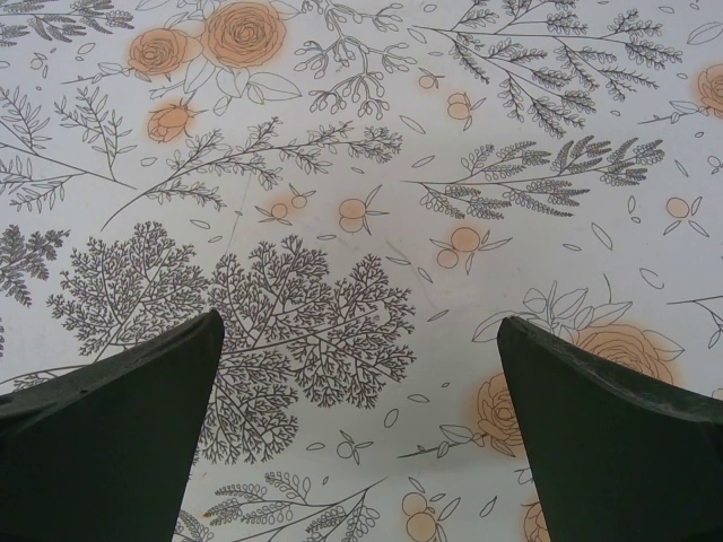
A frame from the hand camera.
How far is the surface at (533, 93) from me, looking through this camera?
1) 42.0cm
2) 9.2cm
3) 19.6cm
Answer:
3
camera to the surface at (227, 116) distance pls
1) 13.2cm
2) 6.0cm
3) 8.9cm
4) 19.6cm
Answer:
4
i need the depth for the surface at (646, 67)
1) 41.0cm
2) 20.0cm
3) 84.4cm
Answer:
2
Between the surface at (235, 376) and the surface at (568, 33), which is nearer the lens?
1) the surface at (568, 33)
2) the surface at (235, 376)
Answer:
2
